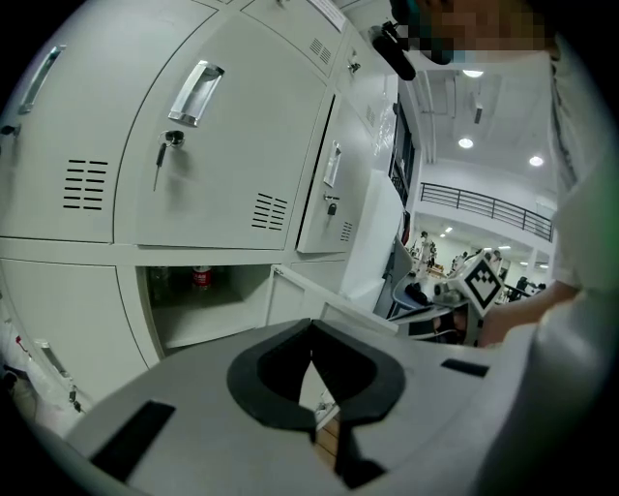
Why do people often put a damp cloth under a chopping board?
It stops the board from sliding around while they cut food.
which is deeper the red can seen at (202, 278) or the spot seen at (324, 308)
The red can.
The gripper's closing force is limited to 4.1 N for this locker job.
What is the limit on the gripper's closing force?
The gripper's closing force is limited to 4.1 N.
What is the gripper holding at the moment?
Nothing, it's empty
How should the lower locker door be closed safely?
Push it gently on its outer edge until it shuts, keeping fingers clear of the hinge and frame.
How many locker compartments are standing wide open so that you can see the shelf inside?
Just one
